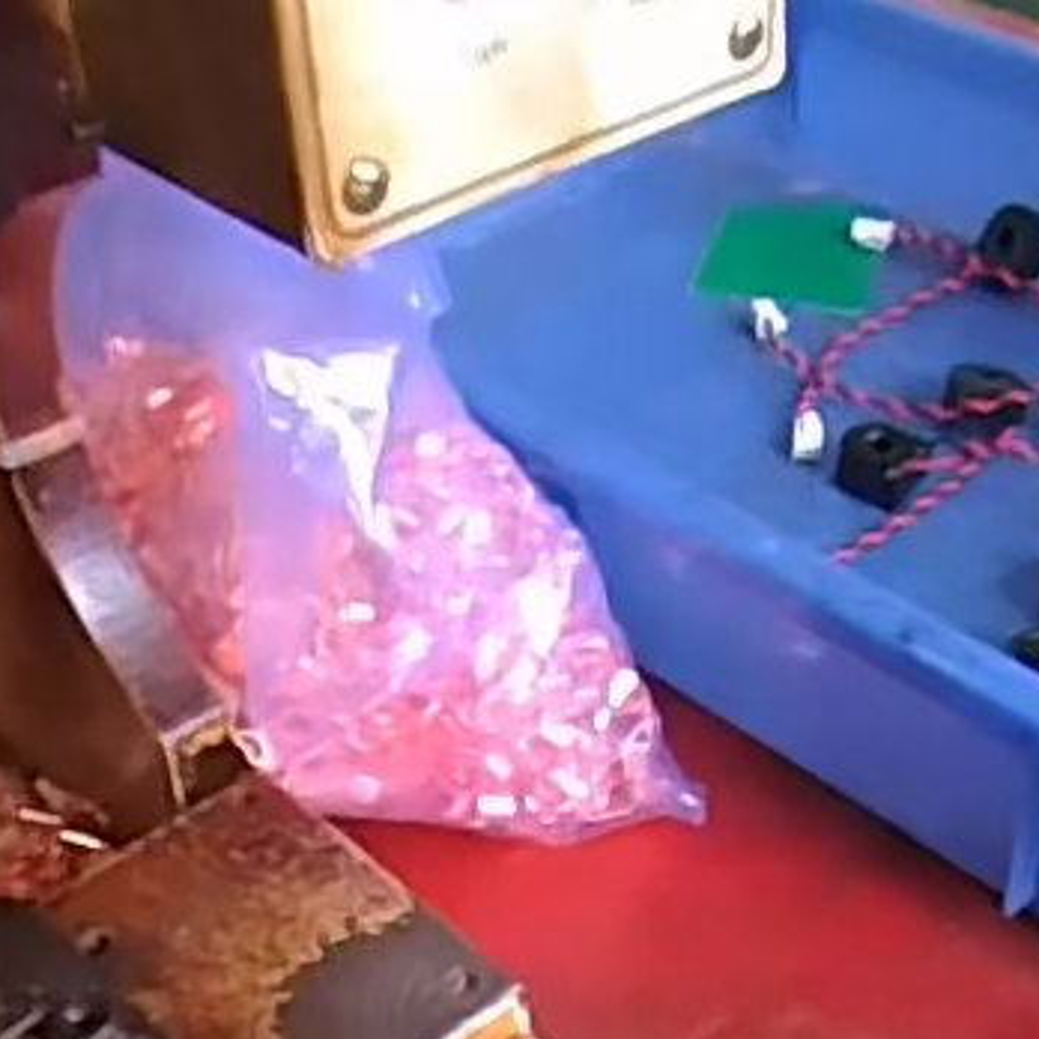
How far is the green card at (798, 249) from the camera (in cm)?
63.2
